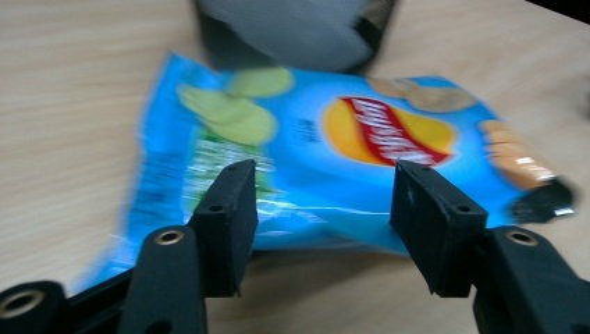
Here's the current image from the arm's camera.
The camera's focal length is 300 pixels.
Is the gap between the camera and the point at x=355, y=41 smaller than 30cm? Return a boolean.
True
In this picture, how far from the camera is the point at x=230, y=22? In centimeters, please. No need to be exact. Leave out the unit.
23
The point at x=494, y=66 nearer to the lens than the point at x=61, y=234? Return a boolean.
False
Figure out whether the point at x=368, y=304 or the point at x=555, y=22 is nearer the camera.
point at x=368, y=304
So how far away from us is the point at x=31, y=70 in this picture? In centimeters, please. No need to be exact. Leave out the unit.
26
